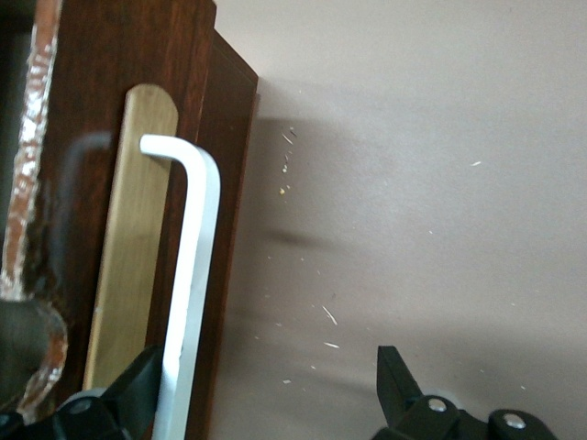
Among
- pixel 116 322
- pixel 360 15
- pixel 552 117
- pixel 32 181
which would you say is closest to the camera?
pixel 32 181

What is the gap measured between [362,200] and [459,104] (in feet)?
0.308

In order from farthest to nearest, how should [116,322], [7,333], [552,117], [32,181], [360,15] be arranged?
[360,15]
[552,117]
[7,333]
[116,322]
[32,181]

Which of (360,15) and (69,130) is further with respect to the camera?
(360,15)

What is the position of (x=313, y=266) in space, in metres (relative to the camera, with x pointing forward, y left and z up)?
(0.275, -0.013, -0.033)

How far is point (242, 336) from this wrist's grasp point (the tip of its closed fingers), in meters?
0.134

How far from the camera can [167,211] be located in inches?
6.80

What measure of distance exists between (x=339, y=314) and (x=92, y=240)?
18.1cm

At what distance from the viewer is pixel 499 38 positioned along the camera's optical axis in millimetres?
242

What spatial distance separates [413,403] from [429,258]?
0.154 metres

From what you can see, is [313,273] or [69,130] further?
[313,273]

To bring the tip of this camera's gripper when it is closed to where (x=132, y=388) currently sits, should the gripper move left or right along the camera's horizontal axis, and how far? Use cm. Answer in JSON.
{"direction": "left", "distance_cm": 4.5}

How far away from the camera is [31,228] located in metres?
0.118

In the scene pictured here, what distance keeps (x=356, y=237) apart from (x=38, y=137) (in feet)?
0.660

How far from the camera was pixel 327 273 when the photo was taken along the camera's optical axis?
271 mm

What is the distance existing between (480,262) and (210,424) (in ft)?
0.819

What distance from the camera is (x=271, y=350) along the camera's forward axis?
0.925ft

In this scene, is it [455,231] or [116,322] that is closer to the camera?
[116,322]

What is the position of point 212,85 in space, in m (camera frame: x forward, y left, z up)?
(0.232, 0.055, 0.091)

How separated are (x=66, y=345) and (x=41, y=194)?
0.058 m

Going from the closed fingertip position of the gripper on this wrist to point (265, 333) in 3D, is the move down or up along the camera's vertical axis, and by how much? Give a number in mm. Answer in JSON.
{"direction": "down", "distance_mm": 25}

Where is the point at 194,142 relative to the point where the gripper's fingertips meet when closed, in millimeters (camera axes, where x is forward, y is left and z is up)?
(24, 43, 105)

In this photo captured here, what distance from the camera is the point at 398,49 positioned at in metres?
0.263

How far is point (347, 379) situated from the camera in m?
0.263

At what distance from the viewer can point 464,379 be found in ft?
0.784

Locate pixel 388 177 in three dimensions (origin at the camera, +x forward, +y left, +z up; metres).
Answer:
(0.260, -0.067, 0.034)

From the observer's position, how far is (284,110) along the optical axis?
287 mm
